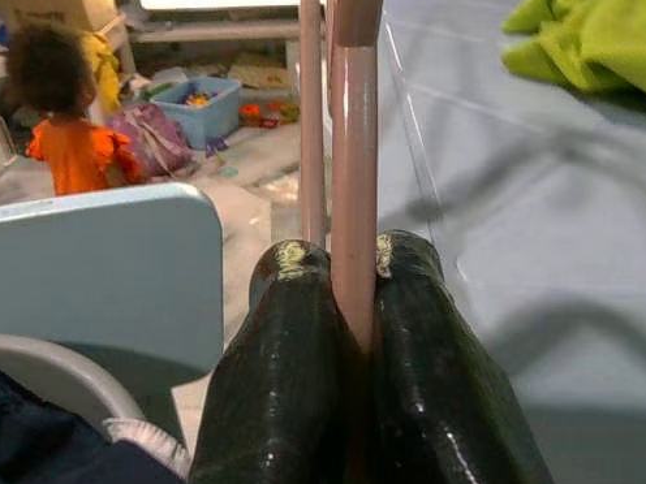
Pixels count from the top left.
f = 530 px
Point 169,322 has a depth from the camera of 0.440 metres.
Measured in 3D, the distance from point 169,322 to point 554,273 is 0.355 metres.
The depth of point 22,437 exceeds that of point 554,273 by 0.140 metres.
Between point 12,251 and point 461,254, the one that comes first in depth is point 461,254.
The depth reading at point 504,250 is 0.156 metres.
